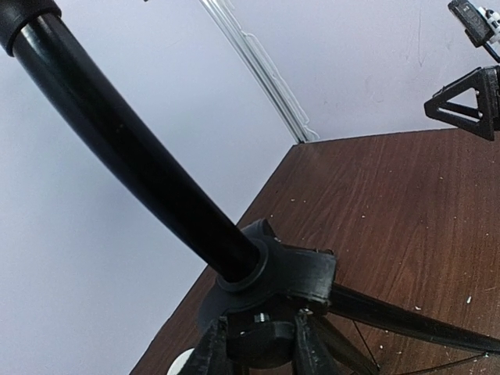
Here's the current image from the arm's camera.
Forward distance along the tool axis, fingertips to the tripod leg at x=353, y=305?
1 cm
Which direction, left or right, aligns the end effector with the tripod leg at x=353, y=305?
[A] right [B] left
A
